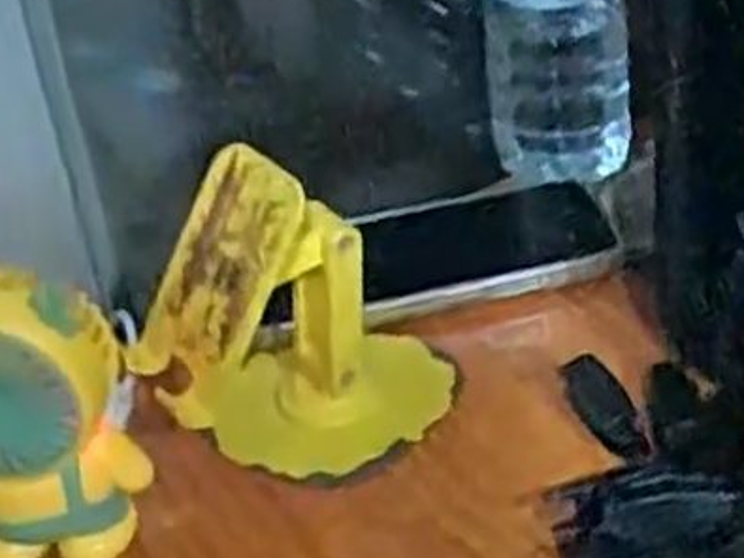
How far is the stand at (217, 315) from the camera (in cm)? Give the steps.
Opposite edges: (193, 199), (448, 412)
True size ≈ 12.4 cm
Size in the image = √((448 − 193)² + (412 − 199)²) = 332 px
Focal length ≈ 1290 px
Distance = focal length × true size ÷ size in the image = 1290 × 12.4 ÷ 332 = 48.2 cm
